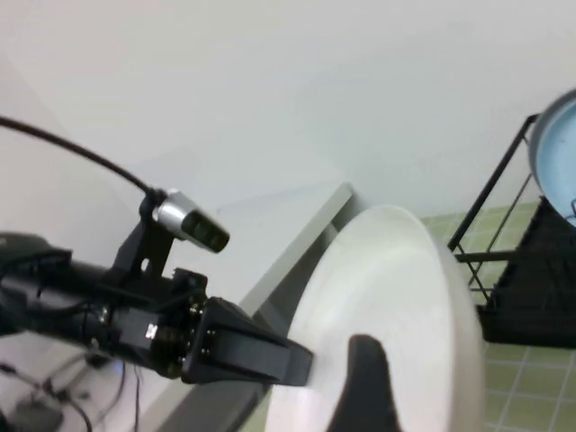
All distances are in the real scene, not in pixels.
dist point 215,107 to point 415,136 - 45cm
dist point 220,228 to point 534,199 - 55cm
dist point 317,234 to point 532,65 - 46cm
camera-nearest of point 215,107 and point 415,136 - point 415,136
point 317,234 range from camera - 102cm
